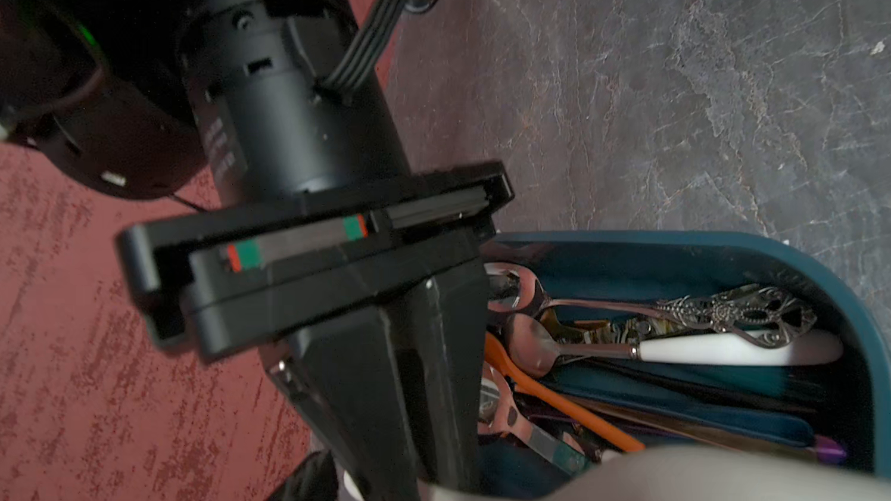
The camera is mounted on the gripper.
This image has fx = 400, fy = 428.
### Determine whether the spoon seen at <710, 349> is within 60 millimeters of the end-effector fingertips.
no

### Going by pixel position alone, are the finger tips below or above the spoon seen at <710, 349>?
below

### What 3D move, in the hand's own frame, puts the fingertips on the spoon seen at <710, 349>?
102 millimeters to the right; 37 millimeters down; 82 millimeters forward

